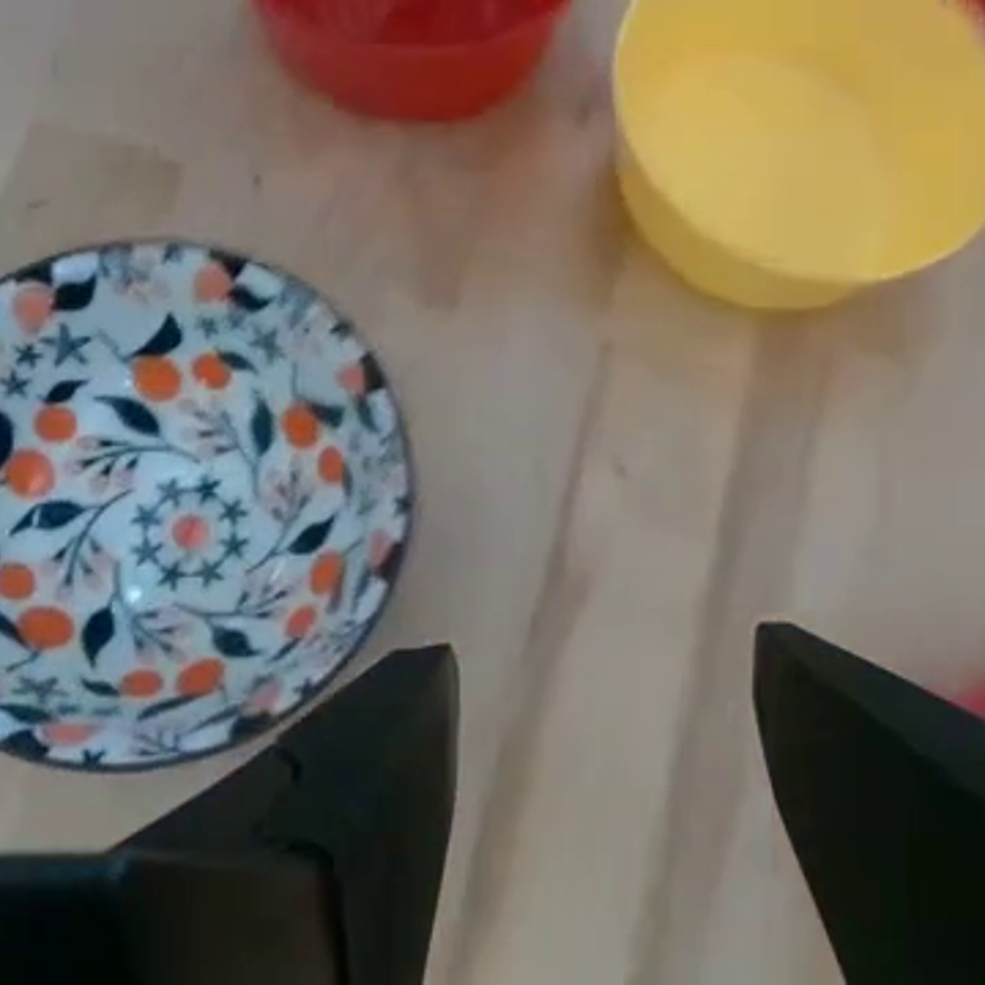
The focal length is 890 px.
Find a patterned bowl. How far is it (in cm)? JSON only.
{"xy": [129, 482], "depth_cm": 23.5}
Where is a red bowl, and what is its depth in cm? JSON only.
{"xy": [414, 58], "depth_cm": 24.9}
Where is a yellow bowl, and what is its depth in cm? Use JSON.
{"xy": [816, 110], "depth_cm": 29.4}
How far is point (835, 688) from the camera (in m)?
0.085
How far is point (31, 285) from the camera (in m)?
0.201
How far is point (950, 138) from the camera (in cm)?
26.9
